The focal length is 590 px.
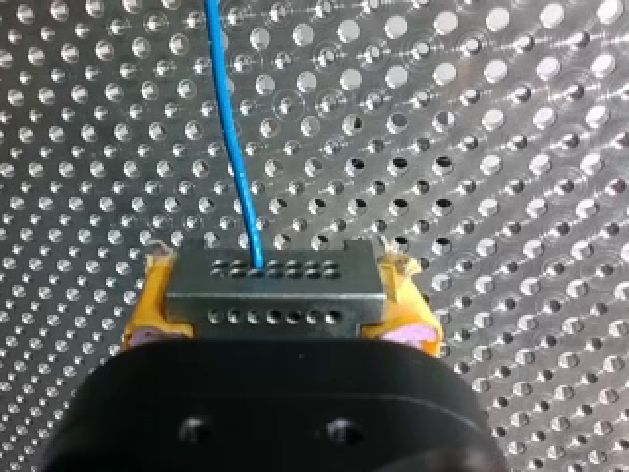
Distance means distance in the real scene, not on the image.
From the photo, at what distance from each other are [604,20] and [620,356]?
0.512ft

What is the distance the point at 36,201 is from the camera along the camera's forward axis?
1.093ft

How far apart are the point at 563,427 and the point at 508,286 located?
89 mm

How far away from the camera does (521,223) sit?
0.275 metres

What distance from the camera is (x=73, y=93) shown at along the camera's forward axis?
299 millimetres

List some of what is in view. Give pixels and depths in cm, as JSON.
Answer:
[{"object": "connector", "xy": [272, 317], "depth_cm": 12.8}, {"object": "perforated worktop", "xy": [496, 148], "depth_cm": 26.3}]

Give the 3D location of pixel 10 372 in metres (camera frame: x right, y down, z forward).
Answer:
(-0.216, 0.097, 0.406)

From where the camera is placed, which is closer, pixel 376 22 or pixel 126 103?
pixel 376 22

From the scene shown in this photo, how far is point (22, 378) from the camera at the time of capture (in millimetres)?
405

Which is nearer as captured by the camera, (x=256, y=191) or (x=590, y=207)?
(x=590, y=207)

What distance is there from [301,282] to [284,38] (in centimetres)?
16.6

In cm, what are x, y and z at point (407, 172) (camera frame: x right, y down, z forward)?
(4.3, -3.0, 27.6)

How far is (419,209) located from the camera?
11.13 inches

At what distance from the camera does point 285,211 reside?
0.983 ft

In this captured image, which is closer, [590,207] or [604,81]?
[604,81]

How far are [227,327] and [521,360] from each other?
0.726 ft

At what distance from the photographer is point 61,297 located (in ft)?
1.188

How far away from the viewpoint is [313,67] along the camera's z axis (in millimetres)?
265
